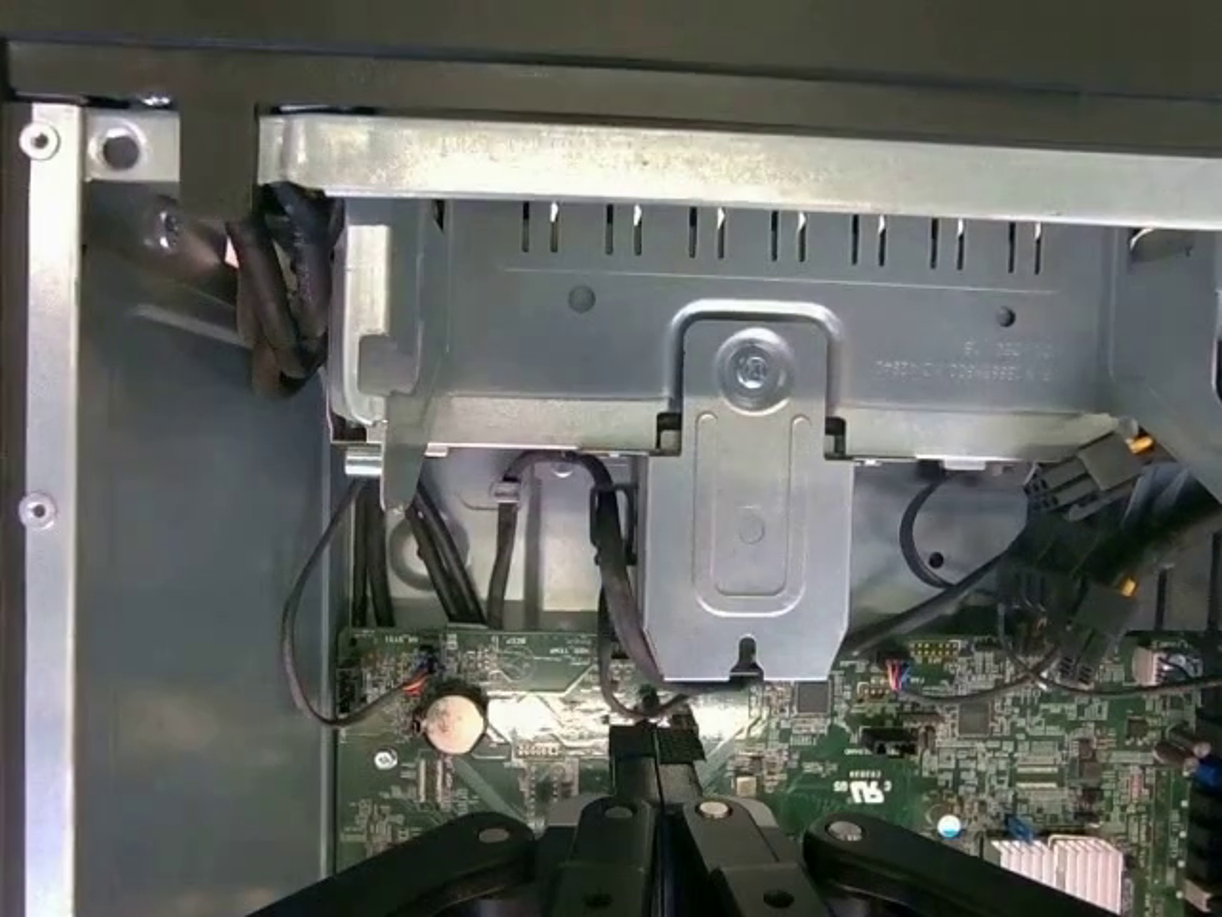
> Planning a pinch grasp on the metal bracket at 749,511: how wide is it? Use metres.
~0.049 metres
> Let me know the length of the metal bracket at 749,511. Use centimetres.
~7.3 centimetres
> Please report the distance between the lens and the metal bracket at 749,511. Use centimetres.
~17.7 centimetres
